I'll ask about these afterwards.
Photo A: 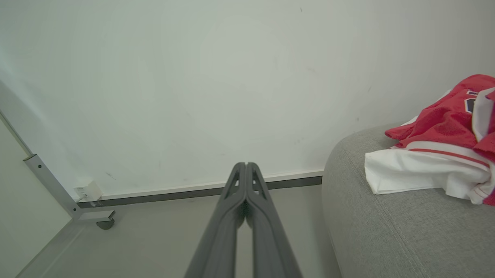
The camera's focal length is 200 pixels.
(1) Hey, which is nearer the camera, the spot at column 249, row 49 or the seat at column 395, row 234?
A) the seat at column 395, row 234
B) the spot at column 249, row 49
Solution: A
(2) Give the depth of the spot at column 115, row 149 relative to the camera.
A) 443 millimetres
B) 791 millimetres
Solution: B
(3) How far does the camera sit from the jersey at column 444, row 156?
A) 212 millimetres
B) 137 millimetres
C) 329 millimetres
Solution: A
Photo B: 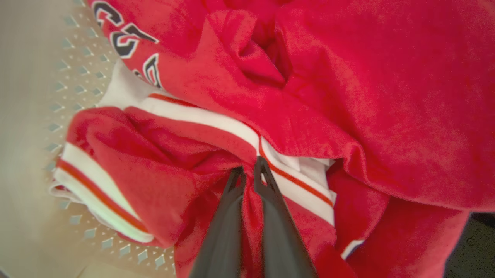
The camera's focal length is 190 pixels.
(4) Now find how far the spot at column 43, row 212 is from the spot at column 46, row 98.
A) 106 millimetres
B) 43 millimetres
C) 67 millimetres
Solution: C
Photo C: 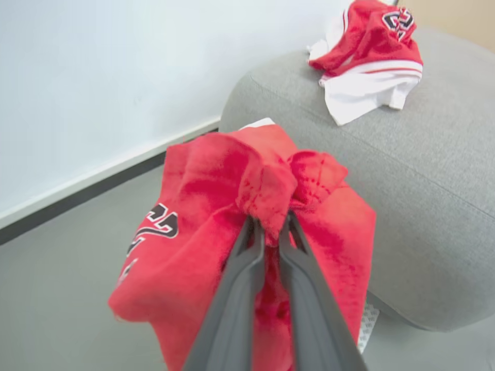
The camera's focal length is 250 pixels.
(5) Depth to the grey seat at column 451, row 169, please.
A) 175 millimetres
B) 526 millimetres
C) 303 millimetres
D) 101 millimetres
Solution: C
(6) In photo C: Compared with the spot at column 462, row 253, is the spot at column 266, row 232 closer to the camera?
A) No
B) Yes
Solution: B
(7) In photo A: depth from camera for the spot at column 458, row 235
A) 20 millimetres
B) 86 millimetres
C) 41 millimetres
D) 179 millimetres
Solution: D
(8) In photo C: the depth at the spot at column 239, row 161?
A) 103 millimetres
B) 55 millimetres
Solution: A
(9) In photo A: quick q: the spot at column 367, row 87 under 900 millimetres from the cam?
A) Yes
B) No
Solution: A
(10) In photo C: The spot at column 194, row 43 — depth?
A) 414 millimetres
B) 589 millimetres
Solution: B
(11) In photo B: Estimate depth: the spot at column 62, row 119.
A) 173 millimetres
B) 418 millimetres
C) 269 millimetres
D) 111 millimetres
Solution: D
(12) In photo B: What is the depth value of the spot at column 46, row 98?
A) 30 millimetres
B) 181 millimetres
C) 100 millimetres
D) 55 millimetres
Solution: C
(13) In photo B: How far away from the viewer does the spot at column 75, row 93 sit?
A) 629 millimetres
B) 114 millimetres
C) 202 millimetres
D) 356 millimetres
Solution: B
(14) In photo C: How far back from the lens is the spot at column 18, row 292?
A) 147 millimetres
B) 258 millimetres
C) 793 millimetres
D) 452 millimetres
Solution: D
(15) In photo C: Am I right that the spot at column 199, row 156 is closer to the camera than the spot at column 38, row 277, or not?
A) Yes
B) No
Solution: A
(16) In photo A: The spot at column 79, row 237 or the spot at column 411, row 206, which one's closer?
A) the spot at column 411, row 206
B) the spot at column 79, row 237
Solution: A
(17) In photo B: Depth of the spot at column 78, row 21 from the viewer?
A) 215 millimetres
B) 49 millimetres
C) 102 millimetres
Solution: C
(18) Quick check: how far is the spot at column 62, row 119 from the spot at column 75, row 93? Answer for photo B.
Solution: 18 millimetres.
